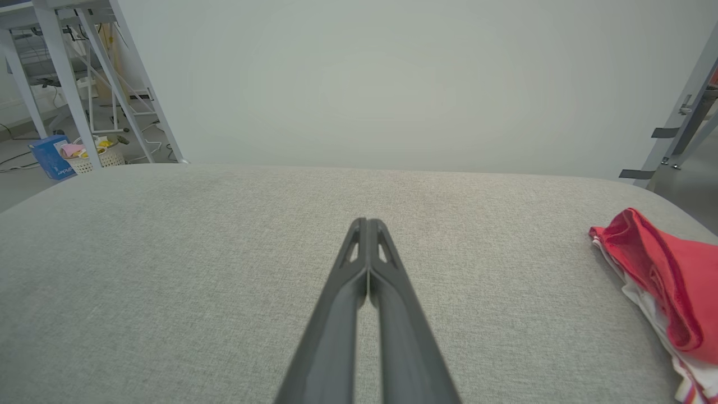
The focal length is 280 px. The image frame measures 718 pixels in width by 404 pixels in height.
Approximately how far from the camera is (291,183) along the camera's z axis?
1.401 feet

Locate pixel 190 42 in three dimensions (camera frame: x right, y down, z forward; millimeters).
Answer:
(-389, -371, 631)

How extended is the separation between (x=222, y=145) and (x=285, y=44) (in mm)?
350

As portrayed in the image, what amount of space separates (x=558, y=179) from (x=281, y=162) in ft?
2.060

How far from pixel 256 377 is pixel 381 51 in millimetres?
567

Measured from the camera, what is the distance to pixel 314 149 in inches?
28.12

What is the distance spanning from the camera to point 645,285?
211 mm

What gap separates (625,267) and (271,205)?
1.240 feet

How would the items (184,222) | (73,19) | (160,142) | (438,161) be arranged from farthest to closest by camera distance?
(160,142) → (73,19) → (438,161) → (184,222)

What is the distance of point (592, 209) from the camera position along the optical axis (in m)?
0.344

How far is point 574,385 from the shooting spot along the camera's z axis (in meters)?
0.179

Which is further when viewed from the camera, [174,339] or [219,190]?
[219,190]

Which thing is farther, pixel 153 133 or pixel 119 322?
pixel 153 133

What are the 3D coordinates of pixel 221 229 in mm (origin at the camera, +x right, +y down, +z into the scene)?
(-164, 34, 332)

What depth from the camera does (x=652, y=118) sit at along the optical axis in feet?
1.650

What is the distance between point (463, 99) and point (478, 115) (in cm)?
4.9

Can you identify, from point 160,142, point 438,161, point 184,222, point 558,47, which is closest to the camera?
point 184,222

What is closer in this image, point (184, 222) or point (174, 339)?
point (174, 339)

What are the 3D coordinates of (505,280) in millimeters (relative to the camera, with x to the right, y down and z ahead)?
(136, 73, 252)

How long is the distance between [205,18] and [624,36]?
2.678 feet

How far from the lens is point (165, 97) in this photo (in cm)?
73.7

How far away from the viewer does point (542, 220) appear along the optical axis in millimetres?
325

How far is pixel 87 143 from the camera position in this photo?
1.067m
